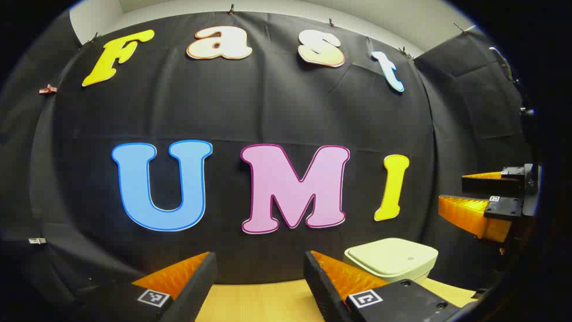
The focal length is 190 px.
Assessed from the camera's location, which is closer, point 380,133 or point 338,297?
point 338,297

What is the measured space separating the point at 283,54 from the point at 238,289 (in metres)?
1.040

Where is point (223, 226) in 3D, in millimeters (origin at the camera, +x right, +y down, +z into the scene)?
(-184, 226, 508)

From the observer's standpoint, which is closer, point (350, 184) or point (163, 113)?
point (163, 113)

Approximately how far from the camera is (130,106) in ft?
1.405

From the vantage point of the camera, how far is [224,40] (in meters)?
0.543

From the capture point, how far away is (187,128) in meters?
0.484

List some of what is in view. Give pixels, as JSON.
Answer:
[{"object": "tabletop", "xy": [258, 318]}, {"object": "bin", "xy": [391, 258]}]

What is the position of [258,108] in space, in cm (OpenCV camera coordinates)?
(-8.0, -18.6, 55.0)

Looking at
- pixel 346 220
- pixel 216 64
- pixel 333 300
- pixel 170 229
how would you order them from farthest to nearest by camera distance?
pixel 346 220
pixel 216 64
pixel 170 229
pixel 333 300

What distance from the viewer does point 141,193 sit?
425 millimetres

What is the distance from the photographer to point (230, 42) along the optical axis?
1.799 feet

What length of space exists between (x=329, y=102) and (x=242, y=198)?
47.1 centimetres

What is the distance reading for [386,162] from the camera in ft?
2.215

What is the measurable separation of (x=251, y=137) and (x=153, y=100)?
0.354 meters

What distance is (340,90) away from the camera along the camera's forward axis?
65.1 cm

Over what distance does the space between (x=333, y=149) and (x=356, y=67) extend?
0.464 m

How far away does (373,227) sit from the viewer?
648 millimetres
